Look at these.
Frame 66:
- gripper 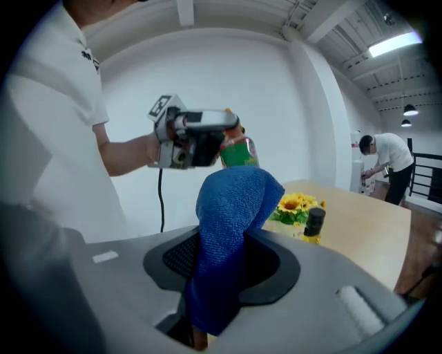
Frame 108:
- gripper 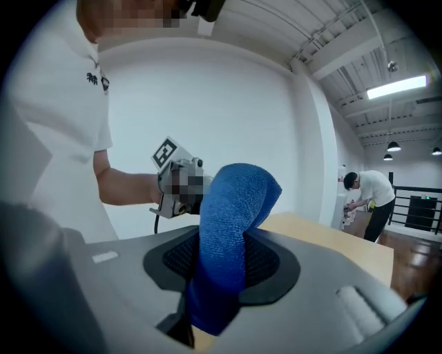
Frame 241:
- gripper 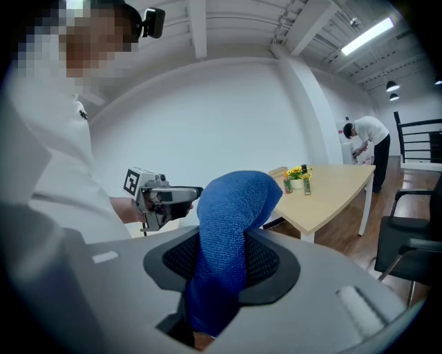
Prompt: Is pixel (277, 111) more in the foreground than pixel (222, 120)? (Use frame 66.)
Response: no

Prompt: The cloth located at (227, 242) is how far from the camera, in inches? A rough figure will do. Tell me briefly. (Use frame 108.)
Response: About 3in from the camera.

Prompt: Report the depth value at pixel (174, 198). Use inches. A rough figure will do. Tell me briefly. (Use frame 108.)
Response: About 7in from the camera.

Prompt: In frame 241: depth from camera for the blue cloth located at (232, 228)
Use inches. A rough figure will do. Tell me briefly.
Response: 3in or so.

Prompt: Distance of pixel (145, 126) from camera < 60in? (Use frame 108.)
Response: yes

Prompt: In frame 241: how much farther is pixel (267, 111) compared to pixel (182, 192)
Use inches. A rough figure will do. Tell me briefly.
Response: It's 43in farther away.

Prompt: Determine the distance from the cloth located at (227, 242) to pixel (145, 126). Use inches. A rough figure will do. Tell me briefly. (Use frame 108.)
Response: Best guess: 37in.

